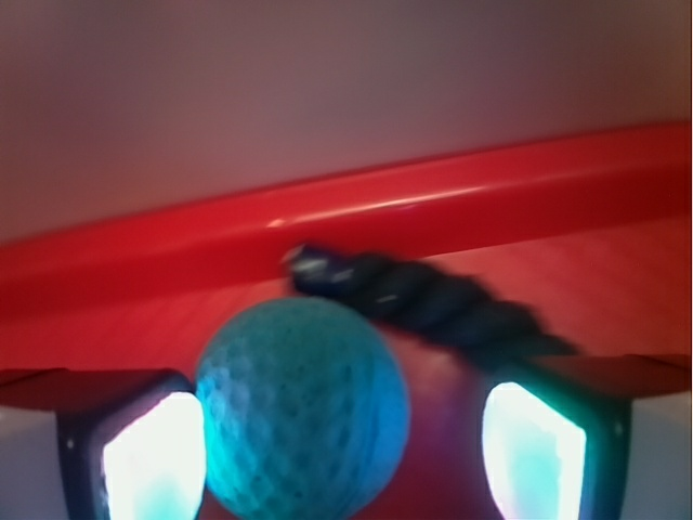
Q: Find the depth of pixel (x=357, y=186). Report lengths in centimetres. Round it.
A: ~8 cm
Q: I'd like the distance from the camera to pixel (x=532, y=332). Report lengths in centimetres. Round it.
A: ~7 cm
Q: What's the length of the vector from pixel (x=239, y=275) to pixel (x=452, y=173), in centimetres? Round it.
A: ~6 cm
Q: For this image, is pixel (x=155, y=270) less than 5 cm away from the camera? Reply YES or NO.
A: NO
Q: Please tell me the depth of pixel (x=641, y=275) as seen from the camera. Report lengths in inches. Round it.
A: ~3 in
